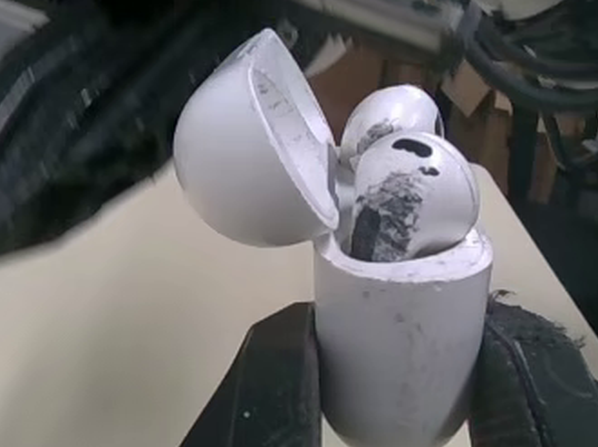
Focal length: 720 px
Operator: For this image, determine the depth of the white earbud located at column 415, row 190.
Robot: 7.7 centimetres.
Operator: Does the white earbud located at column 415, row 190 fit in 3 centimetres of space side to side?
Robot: Yes.
